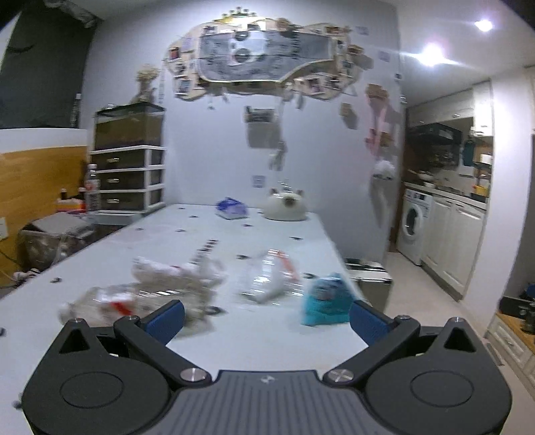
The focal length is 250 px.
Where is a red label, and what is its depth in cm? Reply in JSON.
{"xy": [122, 307], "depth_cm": 27.6}
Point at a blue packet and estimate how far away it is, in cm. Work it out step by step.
Pixel: (231, 208)
Opposite edges: (215, 208), (247, 208)
Size in the image = 247 - 215 = 32 px
True size ~ 12.9 cm
Depth = focal length * true size / size in the image = 250 * 12.9 / 32 = 100.8 cm
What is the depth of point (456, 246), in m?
1.797
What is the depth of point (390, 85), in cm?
91.5
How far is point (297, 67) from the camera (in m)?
0.921
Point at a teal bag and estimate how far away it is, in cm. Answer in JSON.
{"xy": [326, 301], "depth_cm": 36.6}
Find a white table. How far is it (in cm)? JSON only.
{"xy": [261, 338], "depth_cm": 32.5}
